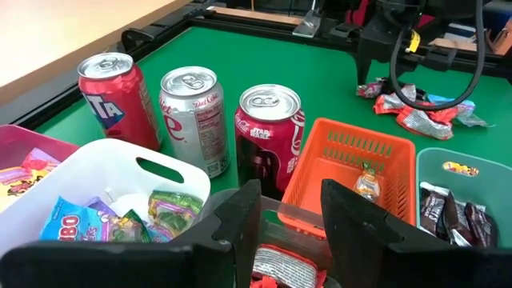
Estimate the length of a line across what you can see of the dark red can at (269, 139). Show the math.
True size: about 6.1 cm
Edges: (235, 133), (300, 146)
Size in pixels = sqrt((300 - 235)^2 + (146 - 133)^2) = 66 px
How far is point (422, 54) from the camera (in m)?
0.372
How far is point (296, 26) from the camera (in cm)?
64.8
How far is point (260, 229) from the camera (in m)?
0.234
